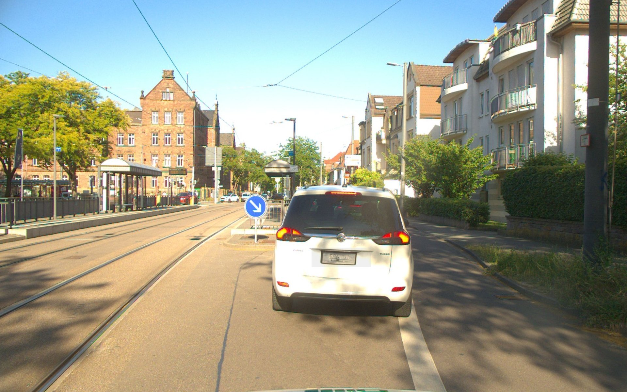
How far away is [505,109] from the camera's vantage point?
29.4 meters

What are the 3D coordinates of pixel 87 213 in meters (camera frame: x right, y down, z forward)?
(-12.58, 1.07, 28.62)

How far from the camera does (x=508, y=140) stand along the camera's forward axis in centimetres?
2901

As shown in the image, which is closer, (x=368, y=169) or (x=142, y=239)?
(x=142, y=239)

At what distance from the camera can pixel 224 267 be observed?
11031 millimetres

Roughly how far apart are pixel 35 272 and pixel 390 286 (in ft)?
24.7

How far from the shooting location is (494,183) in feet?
101

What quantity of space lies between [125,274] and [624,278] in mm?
8159

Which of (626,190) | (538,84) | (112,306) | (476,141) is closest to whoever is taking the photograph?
(112,306)

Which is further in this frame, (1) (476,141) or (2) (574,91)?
(1) (476,141)

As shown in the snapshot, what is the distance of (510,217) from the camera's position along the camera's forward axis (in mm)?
19097

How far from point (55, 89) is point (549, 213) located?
1986 inches

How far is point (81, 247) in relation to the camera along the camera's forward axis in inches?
594

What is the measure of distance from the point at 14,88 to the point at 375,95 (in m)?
43.2

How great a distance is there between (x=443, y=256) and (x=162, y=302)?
8.22m

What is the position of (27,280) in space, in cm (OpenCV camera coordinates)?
(-510, 147, 924)

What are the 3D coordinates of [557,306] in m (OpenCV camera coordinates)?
(3.51, 1.59, 7.72)

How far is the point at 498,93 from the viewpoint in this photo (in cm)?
3036

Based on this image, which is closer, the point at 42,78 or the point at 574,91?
the point at 574,91

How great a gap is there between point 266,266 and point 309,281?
5.09 meters

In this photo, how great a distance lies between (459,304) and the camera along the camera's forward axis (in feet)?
25.3

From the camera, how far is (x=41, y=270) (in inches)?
410

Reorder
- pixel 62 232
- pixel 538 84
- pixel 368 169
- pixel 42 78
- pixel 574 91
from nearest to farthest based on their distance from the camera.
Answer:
1. pixel 62 232
2. pixel 574 91
3. pixel 538 84
4. pixel 42 78
5. pixel 368 169
